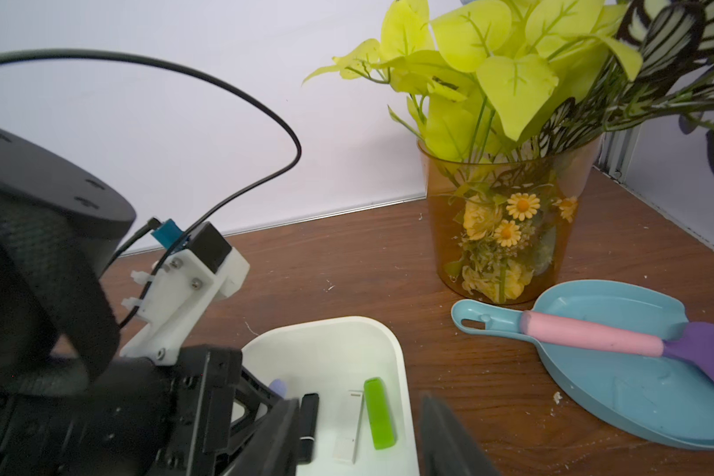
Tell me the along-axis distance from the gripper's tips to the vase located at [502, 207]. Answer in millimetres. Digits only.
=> 200
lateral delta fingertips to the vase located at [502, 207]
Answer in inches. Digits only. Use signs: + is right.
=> 5.6
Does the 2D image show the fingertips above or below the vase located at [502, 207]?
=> below
